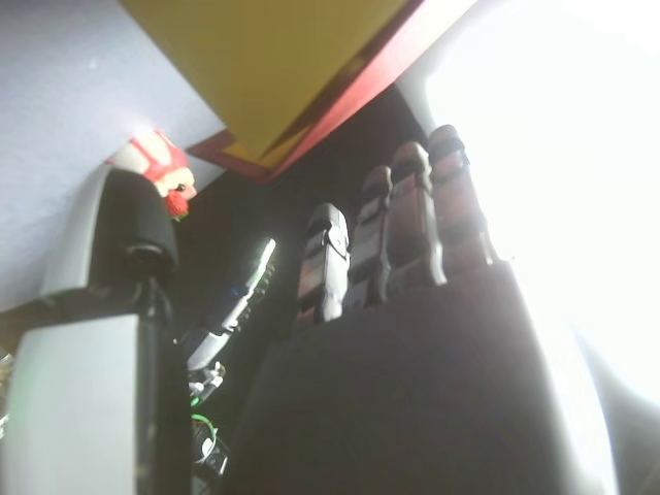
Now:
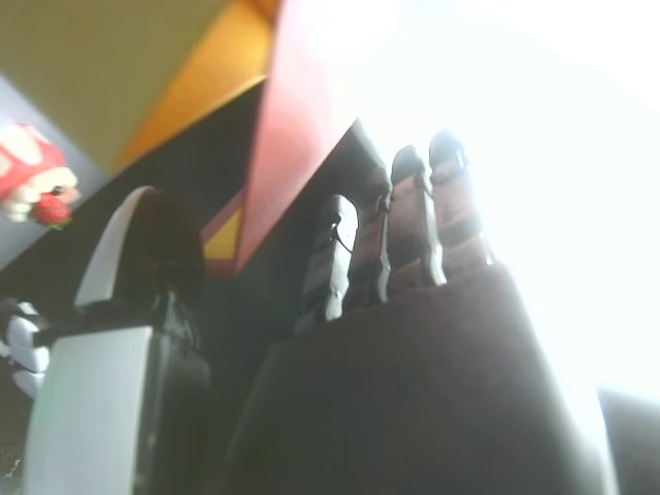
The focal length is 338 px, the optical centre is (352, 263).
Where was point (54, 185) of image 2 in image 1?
[178, 182]
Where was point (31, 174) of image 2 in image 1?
[163, 173]
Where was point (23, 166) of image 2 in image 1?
[158, 166]
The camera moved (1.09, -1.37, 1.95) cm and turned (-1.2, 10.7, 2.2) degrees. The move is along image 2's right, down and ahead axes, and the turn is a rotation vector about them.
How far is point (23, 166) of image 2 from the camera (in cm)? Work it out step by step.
In image 1: (158, 166)
Lens distortion: too large to triangulate
Depth ≈ 23.6 cm
